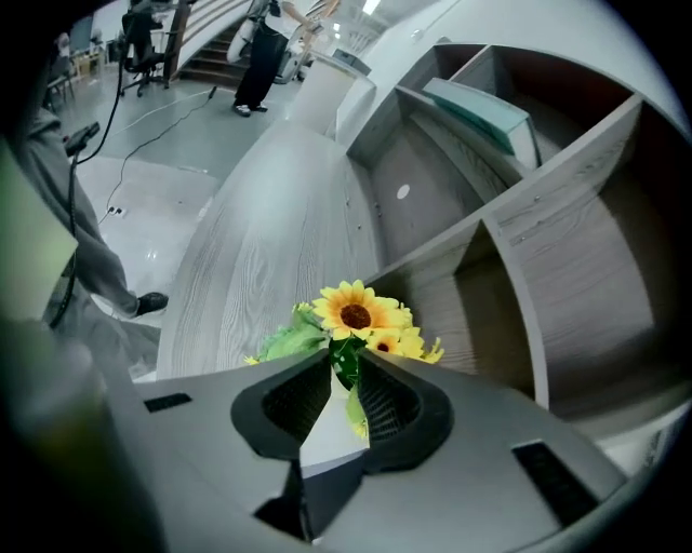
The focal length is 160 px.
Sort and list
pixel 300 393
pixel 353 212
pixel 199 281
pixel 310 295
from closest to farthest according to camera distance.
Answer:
pixel 300 393, pixel 199 281, pixel 310 295, pixel 353 212

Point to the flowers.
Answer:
[356,314]

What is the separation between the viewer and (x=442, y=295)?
240 mm

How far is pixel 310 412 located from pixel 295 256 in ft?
0.76

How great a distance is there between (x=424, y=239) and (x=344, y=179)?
30.7 centimetres

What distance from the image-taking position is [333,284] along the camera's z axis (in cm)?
28.8

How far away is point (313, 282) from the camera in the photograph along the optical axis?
0.876ft

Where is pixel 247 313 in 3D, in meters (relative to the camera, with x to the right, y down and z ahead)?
(-0.135, 0.052, 0.194)

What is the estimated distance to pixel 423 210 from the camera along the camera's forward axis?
34.9 centimetres

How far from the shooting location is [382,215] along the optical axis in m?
0.47

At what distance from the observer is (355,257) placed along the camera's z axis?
13.60 inches

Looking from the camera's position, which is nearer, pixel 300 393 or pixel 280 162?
pixel 300 393

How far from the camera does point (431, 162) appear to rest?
1.103 feet

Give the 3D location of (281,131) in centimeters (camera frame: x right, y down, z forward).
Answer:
(-21.6, -46.8, 40.3)

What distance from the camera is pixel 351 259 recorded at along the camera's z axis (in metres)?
0.34

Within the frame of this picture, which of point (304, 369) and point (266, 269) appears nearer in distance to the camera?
point (304, 369)

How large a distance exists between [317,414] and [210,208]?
0.32m

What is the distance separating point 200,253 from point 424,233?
414mm
